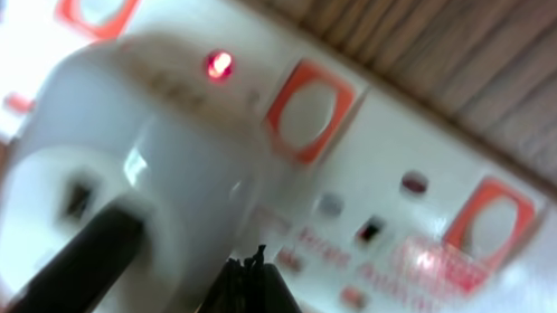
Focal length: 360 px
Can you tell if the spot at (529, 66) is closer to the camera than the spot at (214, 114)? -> Nope.
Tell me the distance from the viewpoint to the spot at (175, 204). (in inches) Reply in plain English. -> It's about 2.3 inches away.
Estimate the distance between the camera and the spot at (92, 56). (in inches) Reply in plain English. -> About 2.4 inches from the camera.
